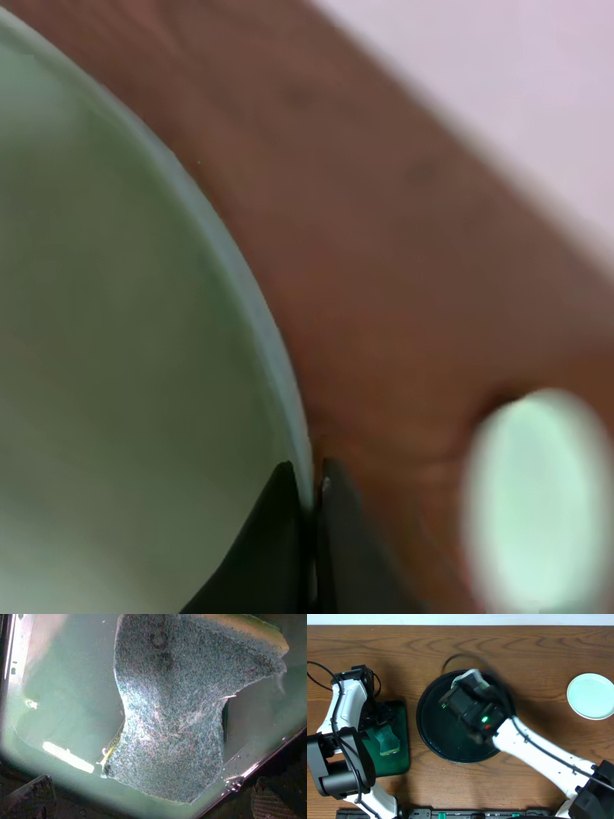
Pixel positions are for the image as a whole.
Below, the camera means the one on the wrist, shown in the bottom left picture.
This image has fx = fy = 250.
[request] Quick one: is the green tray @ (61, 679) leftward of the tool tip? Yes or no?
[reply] Yes
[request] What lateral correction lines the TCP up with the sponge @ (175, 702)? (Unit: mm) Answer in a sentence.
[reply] The off-center distance of the sponge @ (175, 702) from the gripper centerline is 10 millimetres right.
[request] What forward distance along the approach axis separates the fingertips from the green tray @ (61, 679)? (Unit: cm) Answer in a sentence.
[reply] To be level with the green tray @ (61, 679), the gripper must still advance 7.0 centimetres.
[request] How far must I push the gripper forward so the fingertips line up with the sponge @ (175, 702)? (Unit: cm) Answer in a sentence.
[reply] Along the gripper's pointing direction, the sponge @ (175, 702) lies ahead of the fingertips by 2.5 centimetres.
